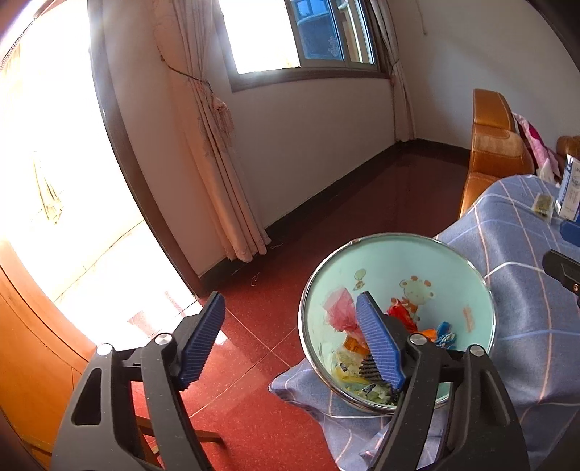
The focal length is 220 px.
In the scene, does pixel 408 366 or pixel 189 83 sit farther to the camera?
pixel 189 83

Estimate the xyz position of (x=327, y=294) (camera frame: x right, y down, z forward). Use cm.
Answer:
(4.4, 6.7, 25.9)

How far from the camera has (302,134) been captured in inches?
47.29

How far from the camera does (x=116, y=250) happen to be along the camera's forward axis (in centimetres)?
180.2

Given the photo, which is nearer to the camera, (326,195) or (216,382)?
(216,382)

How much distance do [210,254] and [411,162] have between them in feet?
6.599

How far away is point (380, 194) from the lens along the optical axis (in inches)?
60.95

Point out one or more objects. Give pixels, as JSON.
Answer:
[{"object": "window", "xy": [300, 36]}]

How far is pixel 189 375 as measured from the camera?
6.5 cm

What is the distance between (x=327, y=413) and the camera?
288 mm

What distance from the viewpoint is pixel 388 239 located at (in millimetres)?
276

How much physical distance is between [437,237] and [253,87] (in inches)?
39.38

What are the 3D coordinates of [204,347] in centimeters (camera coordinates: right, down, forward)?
(-3.7, 4.7, 8.3)

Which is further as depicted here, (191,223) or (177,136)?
(191,223)

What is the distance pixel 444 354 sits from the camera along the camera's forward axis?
6.5 cm

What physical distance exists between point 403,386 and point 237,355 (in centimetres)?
86.7

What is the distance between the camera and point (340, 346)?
0.320 meters

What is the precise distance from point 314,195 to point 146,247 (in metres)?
1.471
